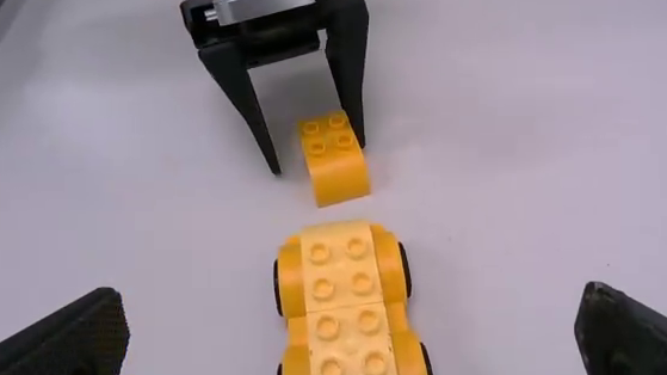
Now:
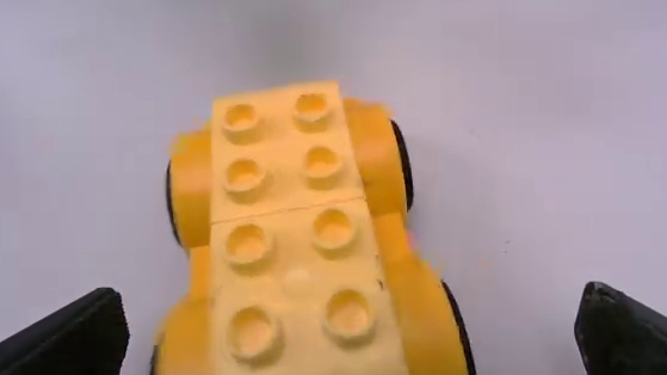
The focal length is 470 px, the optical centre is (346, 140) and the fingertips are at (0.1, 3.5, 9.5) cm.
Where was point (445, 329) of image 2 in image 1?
[420, 371]
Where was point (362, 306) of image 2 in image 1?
[381, 360]
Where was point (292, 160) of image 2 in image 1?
[347, 279]
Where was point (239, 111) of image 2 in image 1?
[317, 248]
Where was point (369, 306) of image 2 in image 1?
[384, 360]
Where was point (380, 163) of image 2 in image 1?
[392, 275]
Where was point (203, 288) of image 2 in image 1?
[301, 345]
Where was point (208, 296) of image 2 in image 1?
[306, 351]
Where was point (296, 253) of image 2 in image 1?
[350, 332]
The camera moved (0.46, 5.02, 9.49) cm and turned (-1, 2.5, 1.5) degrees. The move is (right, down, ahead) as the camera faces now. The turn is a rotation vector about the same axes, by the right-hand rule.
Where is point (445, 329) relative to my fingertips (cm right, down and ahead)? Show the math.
Same point in image 1: (420, 371)
Lens distortion: small
Without the rotation = (420, 371) rotated by (1, -2.5, -1.5) degrees = (404, 358)
Parallax in x = 404 - 445 = -41 px
Pixels from centre = 404 - 346 = 58 px
Depth = (focal length * move right - pixels from centre * move ahead) / parallax = (470 * 0.46 - 58 * 9.49) / (-41) = (216.2 - 550.42) / (-41) = -334.22 / (-41) = 8.2 cm
Right of the camera = (x - centre x) * depth / focal length = (445 - 346) * 8.2 / 470 = 1.7 cm
Down from the camera = (y - centre y) * depth / focal length = (329 - 140) * 8.2 / 470 = 3.3 cm
From the fingertips = (right, down, depth) - fingertips = (1.7, 3.3, 8.2) - (0.1, 3.5, 9.5) = (1.6, -0.2, -1.3) cm
Between the fingers? yes
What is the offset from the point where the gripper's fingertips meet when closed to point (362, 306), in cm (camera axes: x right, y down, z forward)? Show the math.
Same point in image 1: (381, 360)
Lens distortion: small
Without the rotation = (381, 360) rotated by (1, -2.5, -1.5) degrees = (366, 349)
Parallax in y = 349 - 306 = 43 px
Pixels from centre = 349 - 140 = 209 px
Depth = (focal length * move down - pixels from centre * move ahead) / parallax = (470 * 5.02 - 209 * 9.49) / 43 = (2359.4 - 1983.41) / 43 = 375.99 / 43 = 8.7 cm
Right of the camera = (x - centre x) * depth / focal length = (362 - 346) * 8.7 / 470 = 0.3 cm
Down from the camera = (y - centre y) * depth / focal length = (306 - 140) * 8.7 / 470 = 3.1 cm
From the fingertips = (right, down, depth) - fingertips = (0.3, 3.1, 8.7) - (0.1, 3.5, 9.5) = (0.2, -0.4, -0.8) cm
Between the fingers? yes
